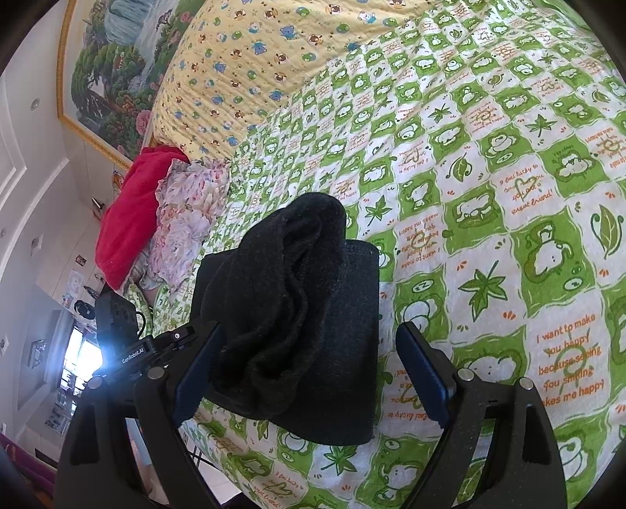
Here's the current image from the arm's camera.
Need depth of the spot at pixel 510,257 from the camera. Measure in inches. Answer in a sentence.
The spot at pixel 510,257 has a depth from the camera of 3.5 in.
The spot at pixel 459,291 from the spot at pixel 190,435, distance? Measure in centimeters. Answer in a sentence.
The real-world distance between the spot at pixel 459,291 and the spot at pixel 190,435 is approximately 31.8 cm.
